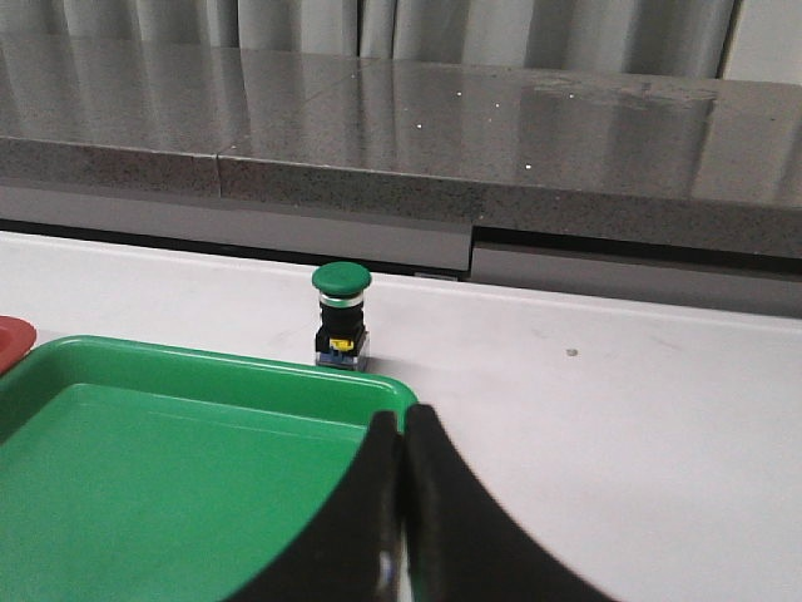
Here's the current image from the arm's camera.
Operator: I need the green button at the green tray at 163,469. Do I move it left or right in the picture?
Robot: left
Operator: Would a 39 centimetres forward shift leave the gripper's fingertips short of the green button? Return a boolean.
Robot: false
